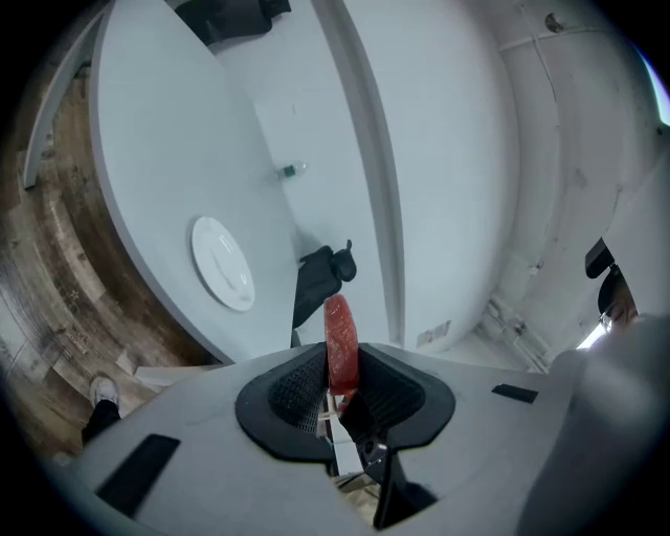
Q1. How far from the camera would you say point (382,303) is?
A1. I'd say 1.652 metres.

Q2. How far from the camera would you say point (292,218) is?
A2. I'd say 1.013 metres.

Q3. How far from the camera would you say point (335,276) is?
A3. I'd say 1.077 metres.

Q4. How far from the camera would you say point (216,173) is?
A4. I'd say 0.272 metres.

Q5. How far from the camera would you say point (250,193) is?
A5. I'd say 0.445 metres.

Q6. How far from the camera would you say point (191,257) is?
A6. I'd say 0.178 metres.

